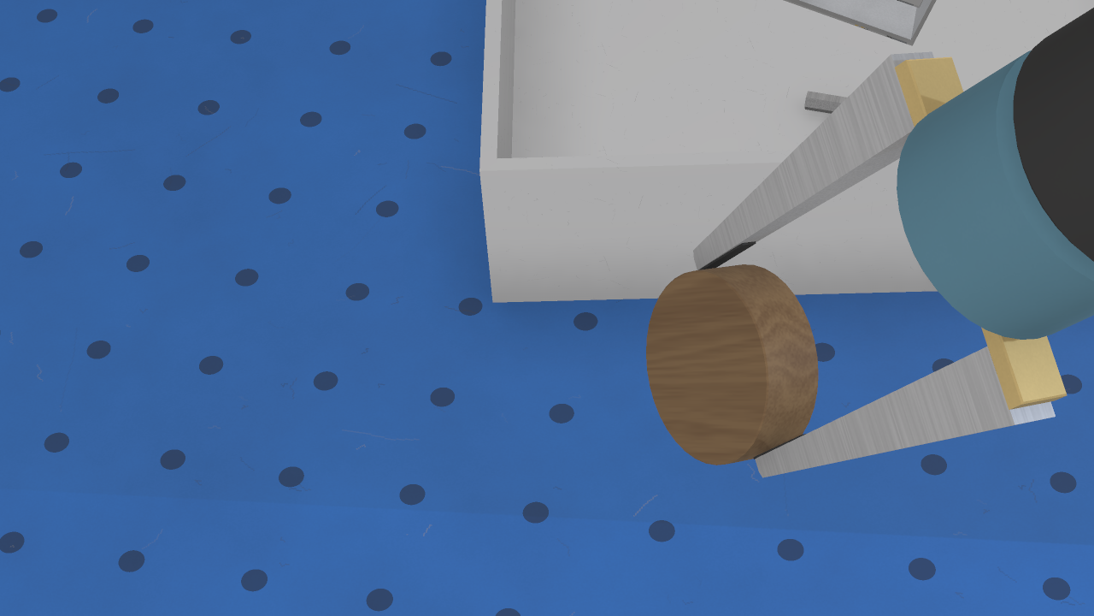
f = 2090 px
(1) Could you check which is nearer to the camera, the spot at pixel (776, 86) or the cylinder at (731, 363)?
Solution: The cylinder at (731, 363)
(2) Can you tell how much farther the camera is from the spot at pixel (458, 29) than from the spot at pixel (674, 228)? [millimetres]
Solution: 143 mm
(3) Looking at this photo, is the spot at pixel (648, 85) or the spot at pixel (849, 482) farther from where the picture was taken?
Solution: The spot at pixel (648, 85)
(4) Range to the spot at pixel (831, 245)? [millimetres]
Solution: 818 mm
(5) What's the range from the camera to the spot at pixel (785, 144)? [millimetres]
Solution: 891 mm
(6) What's the spatial distance between the cylinder at (731, 363) and the spot at pixel (776, 86)? [millimetres]
Solution: 291 mm
